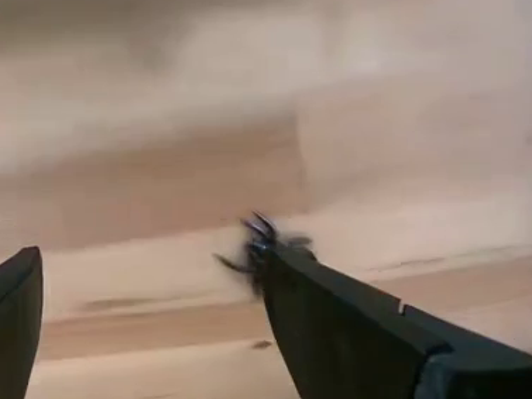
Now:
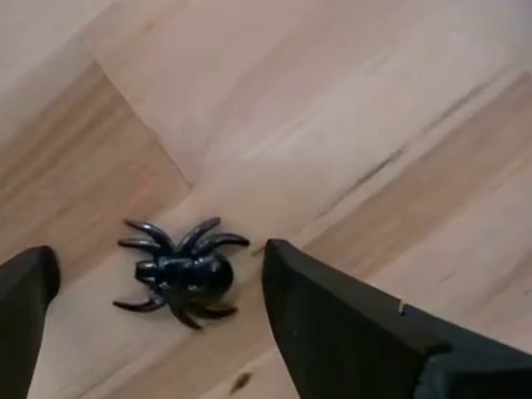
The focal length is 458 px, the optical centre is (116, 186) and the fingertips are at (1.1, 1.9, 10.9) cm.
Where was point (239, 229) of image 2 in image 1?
[318, 252]
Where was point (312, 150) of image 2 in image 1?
[393, 230]
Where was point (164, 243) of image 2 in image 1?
[272, 236]
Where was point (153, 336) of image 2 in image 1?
[225, 288]
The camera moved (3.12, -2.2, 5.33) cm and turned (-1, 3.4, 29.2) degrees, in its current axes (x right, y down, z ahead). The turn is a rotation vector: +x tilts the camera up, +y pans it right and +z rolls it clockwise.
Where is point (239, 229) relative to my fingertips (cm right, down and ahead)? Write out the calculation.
Same point in image 1: (318, 252)
Lens distortion: small
With the camera's turn undone = (318, 252) rotated by (1, -3.4, -29.2) degrees = (292, 145)
Parallax in y = 145 − 229 = -84 px
Pixels from centre = 145 − 186 = -41 px
Depth = (focal length × move down − pixels from centre × move ahead) ÷ parallax = (458 × (-2.2) − (-41) × 5.33) ÷ (-84) = (-1007.6 − (-218.53)) ÷ (-84) = -789.07 ÷ (-84) = 9.4 cm
Right of the camera = (x − centre x) × depth ÷ focal length = (239 − 116) × 9.4 ÷ 458 = 2.5 cm
Down from the camera = (y − centre y) × depth ÷ focal length = (229 − 186) × 9.4 ÷ 458 = 0.9 cm
Offset = (right, down, depth) − fingertips = (2.5, 0.9, 9.4) − (1.1, 1.9, 10.9) = (1.4, -1.0, -1.5) cm
If I closed now, would that point be between the fingertips? maybe
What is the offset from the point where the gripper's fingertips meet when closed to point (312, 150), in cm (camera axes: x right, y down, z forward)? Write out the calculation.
Same point in image 1: (393, 230)
Lens distortion: small
With the camera's turn undone = (393, 230) rotated by (1, -3.4, -29.2) degrees = (343, 91)
Parallax in y = 91 − 150 = -59 px
Pixels from centre = 91 − 186 = -95 px
Depth = (focal length × move down − pixels from centre × move ahead) ÷ parallax = (458 × (-2.2) − (-95) × 5.33) ÷ (-59) = (-1007.6 − (-506.35)) ÷ (-59) = -501.25 ÷ (-59) = 8.5 cm
Right of the camera = (x − centre x) × depth ÷ focal length = (312 − 116) × 8.5 ÷ 458 = 3.6 cm
Down from the camera = (y − centre y) × depth ÷ focal length = (150 − 186) × 8.5 ÷ 458 = -0.7 cm
Offset = (right, down, depth) − fingertips = (3.6, -0.7, 8.5) − (1.1, 1.9, 10.9) = (2.5, -2.6, -2.4) cm
If I closed now, would that point be between the fingertips? no
